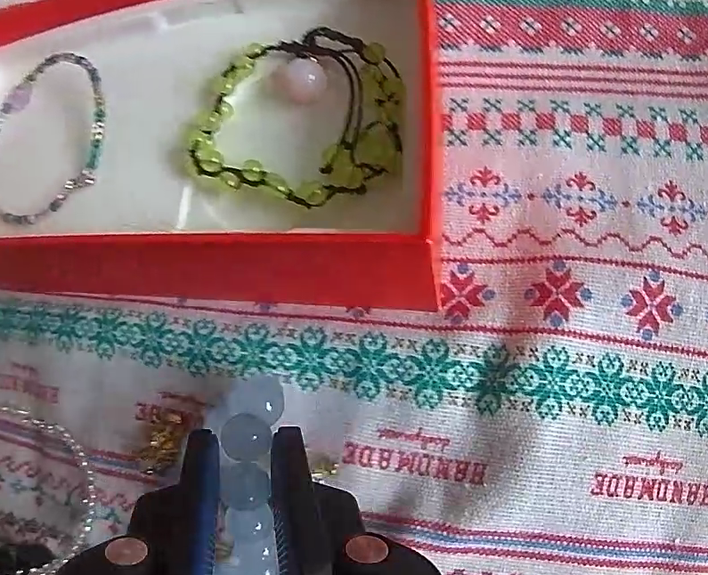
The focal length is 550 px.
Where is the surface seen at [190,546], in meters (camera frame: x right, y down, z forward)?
(-0.025, 0.041, 0.077)

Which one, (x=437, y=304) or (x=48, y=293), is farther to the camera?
(x=48, y=293)

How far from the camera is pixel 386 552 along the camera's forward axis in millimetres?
79

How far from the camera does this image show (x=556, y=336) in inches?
5.39

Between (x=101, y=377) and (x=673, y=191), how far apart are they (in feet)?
0.61

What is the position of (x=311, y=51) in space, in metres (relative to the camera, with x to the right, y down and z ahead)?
(-0.009, -0.062, 0.135)

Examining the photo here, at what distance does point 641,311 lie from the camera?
135mm

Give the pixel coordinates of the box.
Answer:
(174,272)

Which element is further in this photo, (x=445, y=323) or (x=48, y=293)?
(x=48, y=293)

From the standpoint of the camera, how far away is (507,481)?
13.2 centimetres

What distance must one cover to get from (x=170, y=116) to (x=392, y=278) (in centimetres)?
7.7

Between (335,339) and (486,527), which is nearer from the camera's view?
(486,527)

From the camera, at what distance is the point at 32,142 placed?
0.15 m

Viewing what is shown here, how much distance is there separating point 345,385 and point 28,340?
117 millimetres

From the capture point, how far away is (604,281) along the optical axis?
138 millimetres

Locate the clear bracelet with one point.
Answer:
(13, 481)

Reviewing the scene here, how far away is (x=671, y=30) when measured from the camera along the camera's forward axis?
151mm

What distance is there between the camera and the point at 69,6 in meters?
0.15

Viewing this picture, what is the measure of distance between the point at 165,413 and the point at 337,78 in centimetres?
11.0
